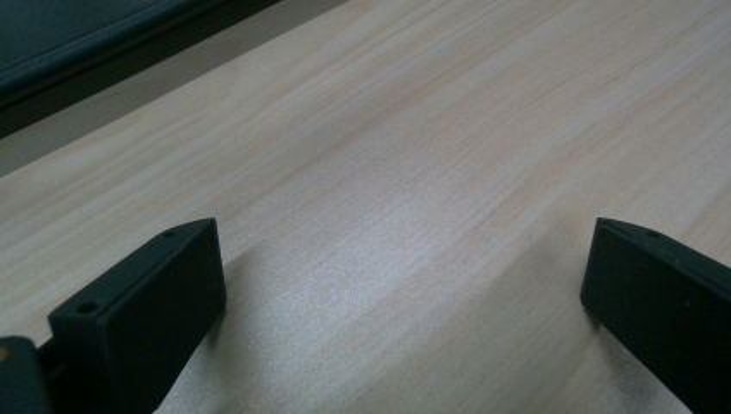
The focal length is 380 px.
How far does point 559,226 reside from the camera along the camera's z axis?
111mm

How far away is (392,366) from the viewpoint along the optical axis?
97 mm

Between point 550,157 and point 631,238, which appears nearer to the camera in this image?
point 631,238

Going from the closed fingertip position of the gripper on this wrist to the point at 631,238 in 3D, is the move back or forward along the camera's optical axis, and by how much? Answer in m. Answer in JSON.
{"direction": "back", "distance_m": 0.038}

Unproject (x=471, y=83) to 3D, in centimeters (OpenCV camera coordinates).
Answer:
(3.8, -4.5, 13.5)

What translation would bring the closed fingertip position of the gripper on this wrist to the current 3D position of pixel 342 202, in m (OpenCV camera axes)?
(-0.017, -0.009, 0.003)

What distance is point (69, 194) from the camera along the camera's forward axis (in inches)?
4.71

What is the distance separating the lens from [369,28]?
14.8 cm

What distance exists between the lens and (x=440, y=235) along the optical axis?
0.111 meters

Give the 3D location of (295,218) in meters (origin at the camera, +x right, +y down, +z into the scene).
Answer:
(-0.021, 0.003, 0.115)

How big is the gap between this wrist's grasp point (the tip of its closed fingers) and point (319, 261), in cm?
2.5

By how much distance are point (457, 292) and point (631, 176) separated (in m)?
0.069

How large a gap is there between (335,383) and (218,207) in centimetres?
6.3

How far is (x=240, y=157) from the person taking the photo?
12.4 centimetres

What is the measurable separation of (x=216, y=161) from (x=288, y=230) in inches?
1.41

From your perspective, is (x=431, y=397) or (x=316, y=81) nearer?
(x=431, y=397)

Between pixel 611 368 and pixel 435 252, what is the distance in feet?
0.164

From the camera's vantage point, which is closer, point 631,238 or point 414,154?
point 631,238

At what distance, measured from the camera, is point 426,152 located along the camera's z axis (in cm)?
12.3

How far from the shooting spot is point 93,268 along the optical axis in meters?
0.110

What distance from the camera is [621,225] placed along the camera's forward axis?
0.081m

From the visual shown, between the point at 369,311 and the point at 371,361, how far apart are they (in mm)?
13

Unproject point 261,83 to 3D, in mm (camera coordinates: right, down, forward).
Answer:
(-38, -45, 135)

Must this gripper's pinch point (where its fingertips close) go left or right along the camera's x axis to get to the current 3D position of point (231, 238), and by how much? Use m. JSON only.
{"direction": "left", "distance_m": 0.050}

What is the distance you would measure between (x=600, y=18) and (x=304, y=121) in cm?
12.6
